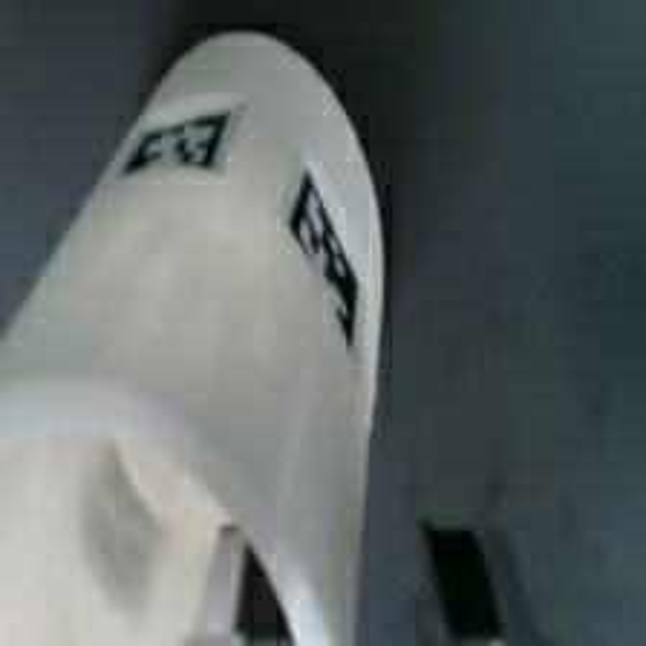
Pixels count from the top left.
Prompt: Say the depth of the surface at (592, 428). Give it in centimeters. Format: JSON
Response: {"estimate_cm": 16.5}

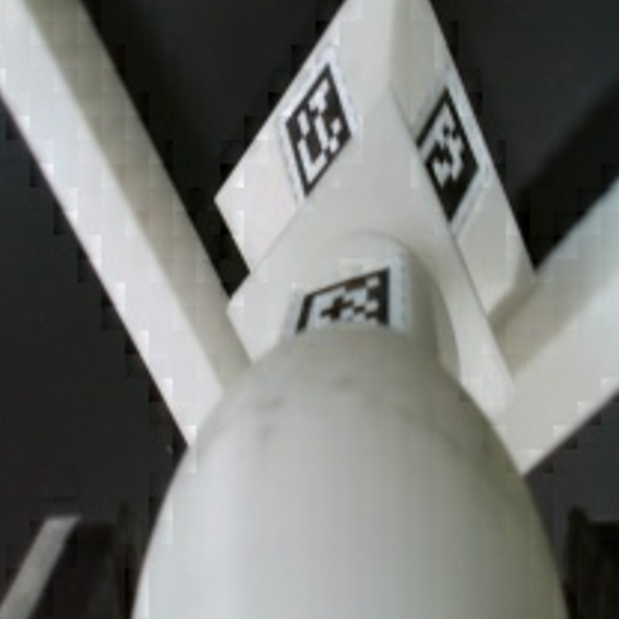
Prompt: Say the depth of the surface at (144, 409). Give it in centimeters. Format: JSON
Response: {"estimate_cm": 21.7}

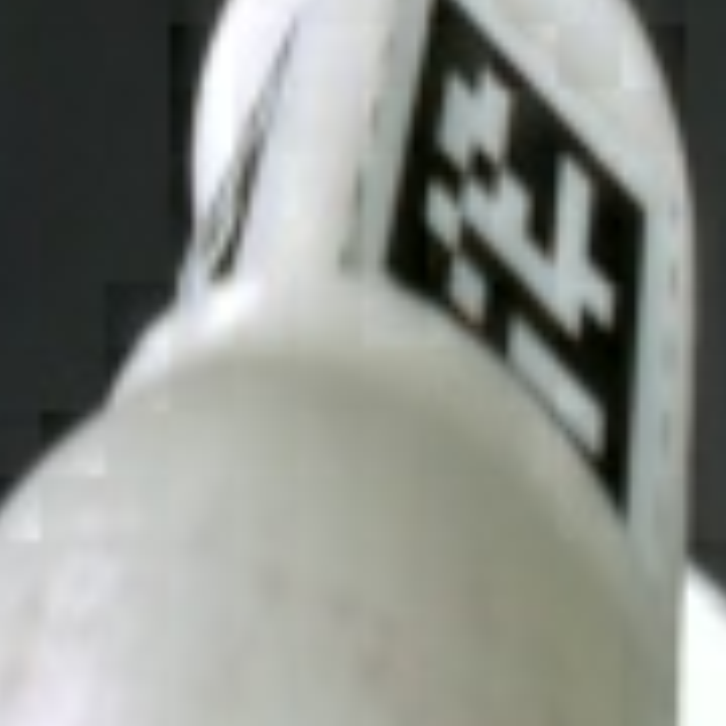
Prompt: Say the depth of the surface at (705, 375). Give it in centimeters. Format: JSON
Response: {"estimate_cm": 23.8}

